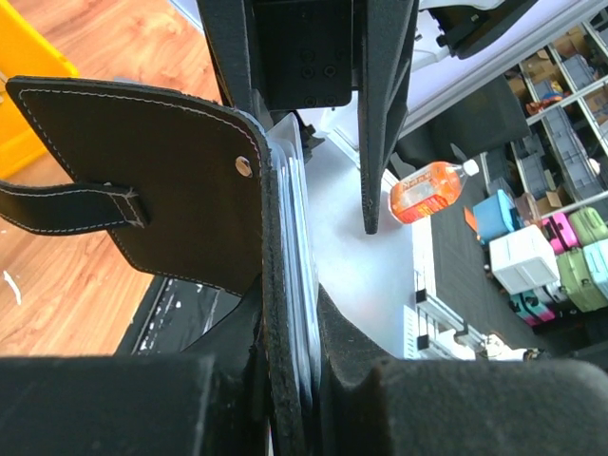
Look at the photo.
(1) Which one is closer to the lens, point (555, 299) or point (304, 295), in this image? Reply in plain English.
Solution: Point (304, 295) is nearer the lens.
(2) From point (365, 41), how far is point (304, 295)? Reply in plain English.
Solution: I get 0.09 m.
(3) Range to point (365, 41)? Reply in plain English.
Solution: Roughly 0.14 m from the viewpoint.
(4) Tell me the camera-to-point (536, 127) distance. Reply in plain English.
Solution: Looks like 5.01 m.
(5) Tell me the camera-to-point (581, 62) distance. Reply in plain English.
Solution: Around 5.04 m.
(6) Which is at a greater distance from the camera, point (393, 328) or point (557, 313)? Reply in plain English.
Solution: Point (557, 313), I'd say.
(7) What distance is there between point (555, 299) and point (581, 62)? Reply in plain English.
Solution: Best guess: 3.17 m.
